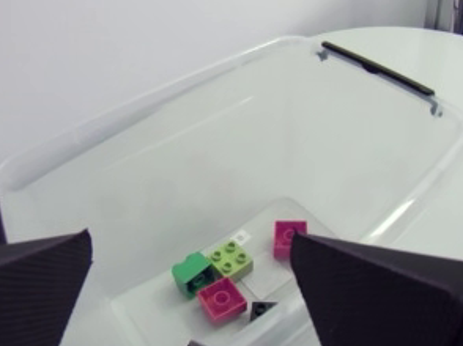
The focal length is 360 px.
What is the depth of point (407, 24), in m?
1.07
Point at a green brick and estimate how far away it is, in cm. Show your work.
Location: (196, 276)
Opposite edges: (176, 286), (208, 263)
Apparent size = √((208 − 176)² + (286 − 263)²) = 39 px
True size ≈ 3.4 cm
Distance from the camera = focal length × true size / apparent size = 360 × 3.4 / 39 = 31.4 cm
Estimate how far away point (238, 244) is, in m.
0.35
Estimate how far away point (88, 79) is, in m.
0.48
